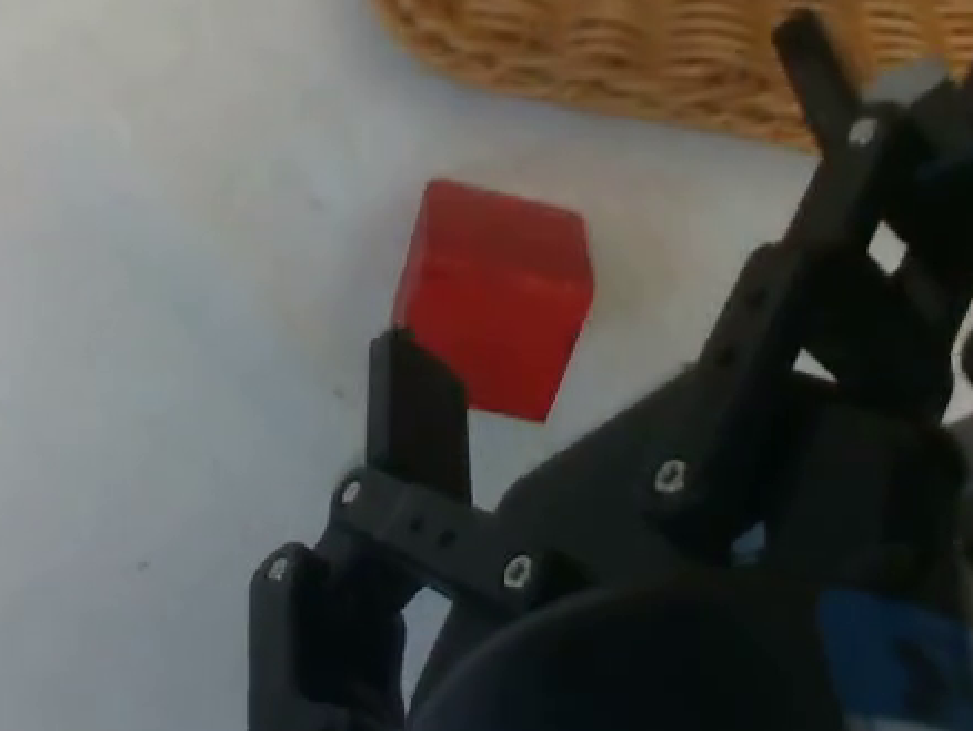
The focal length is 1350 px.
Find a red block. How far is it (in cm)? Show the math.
Pixel: (496, 285)
Edge pixels: (404, 277), (580, 324)
Apparent span = √((580 - 404)² + (324 - 277)²) = 182 px
True span ≈ 5.1 cm
Distance = focal length × true span / apparent span = 1350 × 5.1 / 182 = 37.8 cm
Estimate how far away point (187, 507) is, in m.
0.487
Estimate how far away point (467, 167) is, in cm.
40.7
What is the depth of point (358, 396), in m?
0.456
